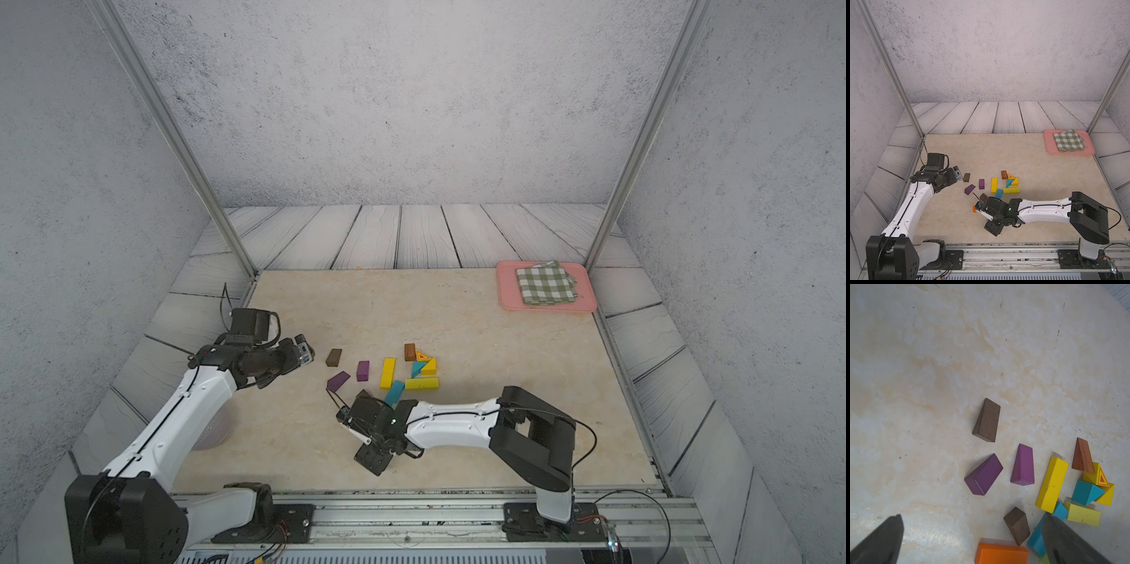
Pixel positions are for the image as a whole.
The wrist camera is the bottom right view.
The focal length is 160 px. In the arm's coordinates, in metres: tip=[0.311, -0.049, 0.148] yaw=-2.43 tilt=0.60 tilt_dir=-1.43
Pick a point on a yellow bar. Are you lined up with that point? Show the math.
Yellow bar: at (1051, 485)
Where the gripper would land if lowered vertically: (934, 473)
Offset right in the picture ≈ 0.199 m
Offset up in the picture ≈ -0.032 m
Picture right, in the arm's axes = (cos(yaw), sin(yaw)) = (cos(-2.43), sin(-2.43)) = (-0.757, -0.653)
Picture up, in the arm's axes = (-sin(yaw), cos(yaw)) = (0.653, -0.757)
Move = offset right × picture right + offset up × picture up = 0.199 × (-0.757, -0.653) + (-0.032) × (0.653, -0.757) = (-0.172, -0.106) m
Goal = tip + move = (0.311, -0.049) + (-0.172, -0.106) = (0.139, -0.155) m
Distance to move = √((-0.172)² + (-0.106)²) = 0.202 m
Lined up (within 0.02 m)? 0.202 ≥ 0.02, so no
